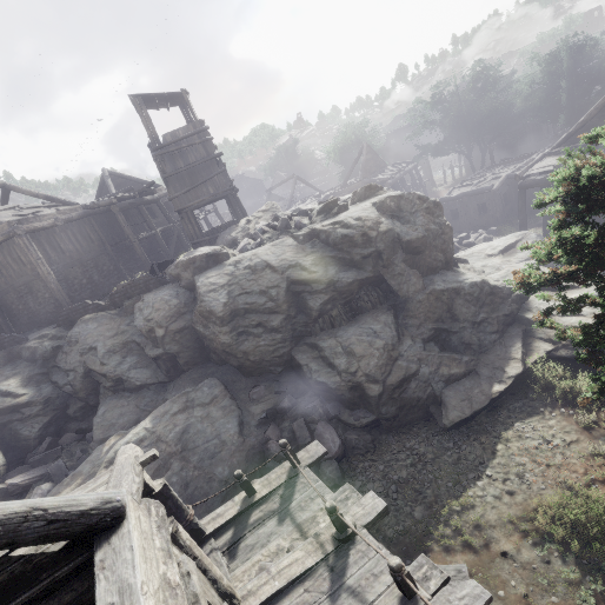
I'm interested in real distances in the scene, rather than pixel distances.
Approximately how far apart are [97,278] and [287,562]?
2282 centimetres

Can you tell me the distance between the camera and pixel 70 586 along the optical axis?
400cm

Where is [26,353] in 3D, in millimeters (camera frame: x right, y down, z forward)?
(-13732, 2589, 19038)

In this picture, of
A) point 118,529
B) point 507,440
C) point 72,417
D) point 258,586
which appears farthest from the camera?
point 72,417

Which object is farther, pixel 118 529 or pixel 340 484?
pixel 340 484

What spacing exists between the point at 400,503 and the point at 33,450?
53.9 feet

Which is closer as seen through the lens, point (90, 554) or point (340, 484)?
point (90, 554)

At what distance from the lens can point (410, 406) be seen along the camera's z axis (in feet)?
39.4

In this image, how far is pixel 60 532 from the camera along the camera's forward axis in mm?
3726

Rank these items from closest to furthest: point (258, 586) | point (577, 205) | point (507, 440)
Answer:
point (258, 586) < point (577, 205) < point (507, 440)

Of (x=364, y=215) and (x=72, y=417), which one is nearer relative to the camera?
(x=364, y=215)

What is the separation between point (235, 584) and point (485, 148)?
4797 cm

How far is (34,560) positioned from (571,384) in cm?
1275

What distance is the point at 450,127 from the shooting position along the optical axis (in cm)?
4321

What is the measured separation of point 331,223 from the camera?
14.4 m

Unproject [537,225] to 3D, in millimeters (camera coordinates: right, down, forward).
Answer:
(16334, -5314, 26047)

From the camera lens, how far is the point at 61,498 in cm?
388

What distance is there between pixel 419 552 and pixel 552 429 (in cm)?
515

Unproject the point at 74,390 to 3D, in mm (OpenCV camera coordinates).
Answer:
(-10612, 4125, 17682)

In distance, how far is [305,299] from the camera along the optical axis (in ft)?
44.9

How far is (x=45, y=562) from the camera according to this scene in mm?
3785

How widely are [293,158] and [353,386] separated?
73850mm

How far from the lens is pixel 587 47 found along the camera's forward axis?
32691 mm
